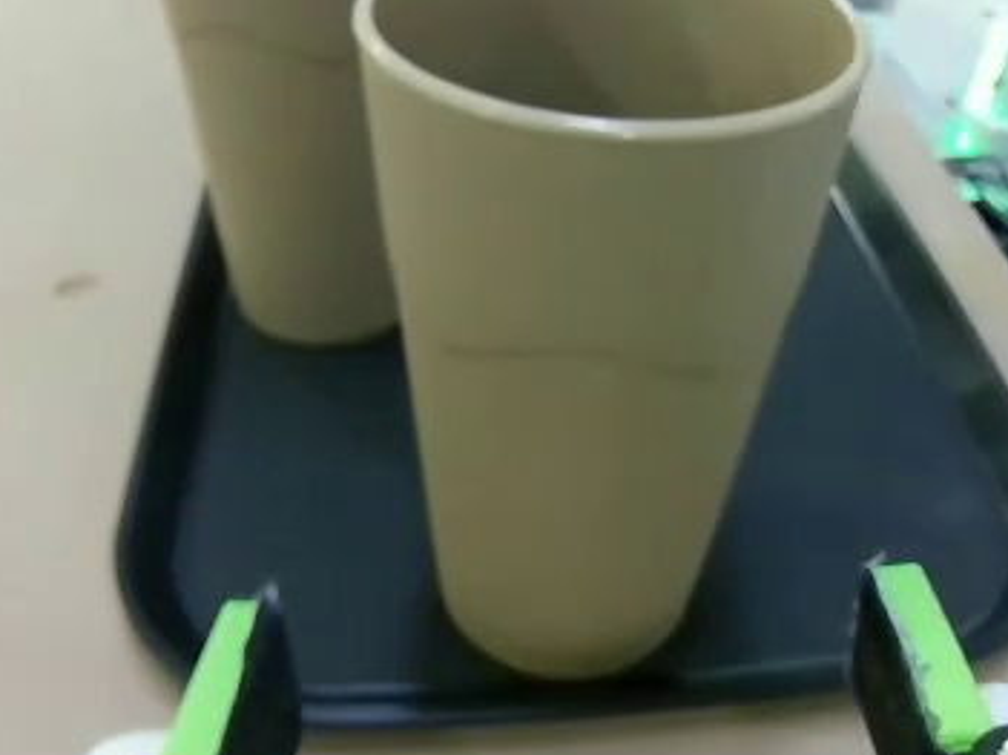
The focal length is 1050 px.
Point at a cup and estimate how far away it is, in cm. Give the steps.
Position in the image: (572, 460)
Edge pixels: (402, 322), (808, 260)
Apparent span = sqrt((808 - 402)^2 + (322 - 260)^2) = 411 px
Real span: about 7.3 cm
Distance = focal length * real span / apparent span = 1050 * 7.3 / 411 = 18.6 cm
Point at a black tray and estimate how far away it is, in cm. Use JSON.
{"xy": [277, 475], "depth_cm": 29.4}
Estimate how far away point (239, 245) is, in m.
0.317
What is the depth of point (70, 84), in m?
0.484
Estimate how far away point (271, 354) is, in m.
0.334
